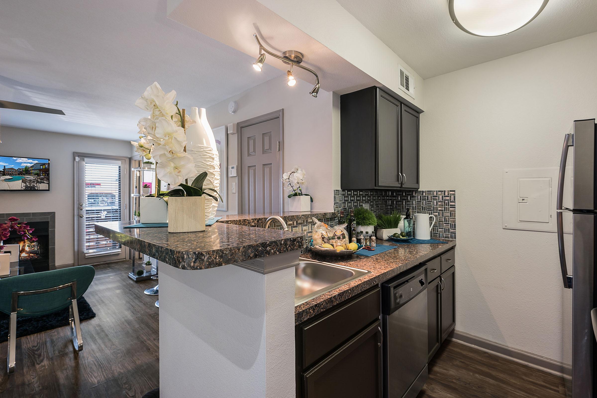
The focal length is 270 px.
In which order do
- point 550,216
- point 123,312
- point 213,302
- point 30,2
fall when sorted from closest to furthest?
point 213,302
point 30,2
point 550,216
point 123,312

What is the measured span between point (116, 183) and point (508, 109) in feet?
21.5

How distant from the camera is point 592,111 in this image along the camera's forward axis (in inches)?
74.7

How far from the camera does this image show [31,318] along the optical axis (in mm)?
3135

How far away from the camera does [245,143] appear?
10.1 feet

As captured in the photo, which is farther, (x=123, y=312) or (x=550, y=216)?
(x=123, y=312)

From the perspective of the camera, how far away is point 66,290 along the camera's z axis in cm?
236

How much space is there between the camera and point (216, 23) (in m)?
1.32

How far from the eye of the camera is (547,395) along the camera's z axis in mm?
1779

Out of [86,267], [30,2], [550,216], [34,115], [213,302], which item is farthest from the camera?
[34,115]

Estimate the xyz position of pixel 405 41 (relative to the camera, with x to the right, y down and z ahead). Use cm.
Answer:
(79, -116, 199)

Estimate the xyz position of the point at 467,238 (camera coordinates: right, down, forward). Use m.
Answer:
(1.52, 0.36, 2.44)

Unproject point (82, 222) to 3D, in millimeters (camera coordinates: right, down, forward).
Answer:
(-4128, 449, 5180)

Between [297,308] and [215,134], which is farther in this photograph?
[215,134]

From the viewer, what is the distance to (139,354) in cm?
232

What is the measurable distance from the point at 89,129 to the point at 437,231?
5.61 m

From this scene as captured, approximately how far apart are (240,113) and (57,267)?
15.4 feet

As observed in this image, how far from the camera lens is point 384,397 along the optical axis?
54.7 inches

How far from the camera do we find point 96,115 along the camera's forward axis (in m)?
3.90

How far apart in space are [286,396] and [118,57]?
2.78 metres

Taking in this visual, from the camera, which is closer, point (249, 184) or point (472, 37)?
point (472, 37)

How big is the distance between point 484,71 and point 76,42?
3.31 metres

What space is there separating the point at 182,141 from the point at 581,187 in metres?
1.66
